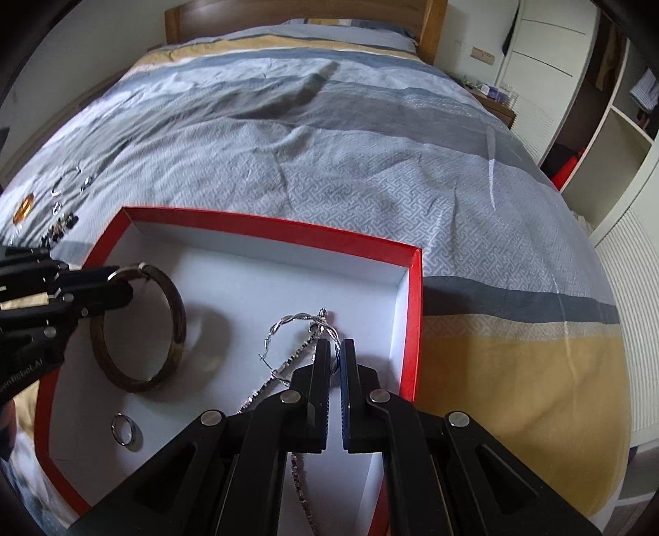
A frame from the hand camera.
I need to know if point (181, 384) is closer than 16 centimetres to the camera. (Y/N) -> Y
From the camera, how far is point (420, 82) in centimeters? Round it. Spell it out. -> Forty-five centimetres
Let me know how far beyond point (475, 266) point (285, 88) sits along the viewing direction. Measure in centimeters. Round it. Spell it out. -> Seventeen centimetres
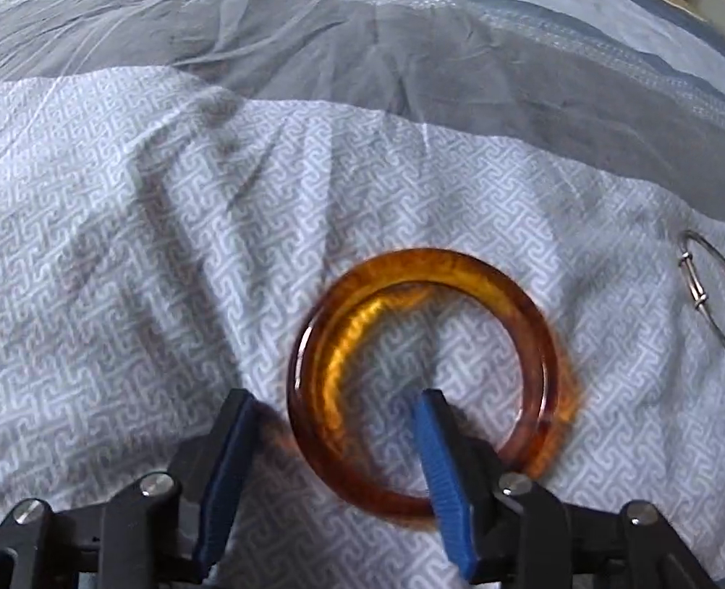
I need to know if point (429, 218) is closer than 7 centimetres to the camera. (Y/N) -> N
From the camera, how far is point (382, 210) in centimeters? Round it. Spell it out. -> Fourteen centimetres
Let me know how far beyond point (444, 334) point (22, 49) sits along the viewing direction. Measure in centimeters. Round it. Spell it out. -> Six centimetres
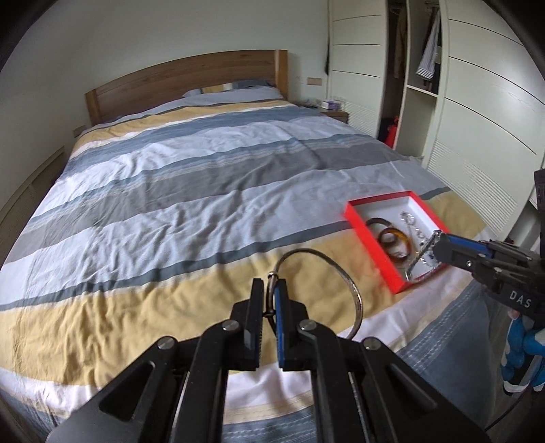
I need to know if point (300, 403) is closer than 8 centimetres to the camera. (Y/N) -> N
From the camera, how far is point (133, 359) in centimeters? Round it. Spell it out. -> Twenty centimetres
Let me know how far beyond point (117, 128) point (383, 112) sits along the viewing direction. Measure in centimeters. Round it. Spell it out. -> Twenty-nine centimetres
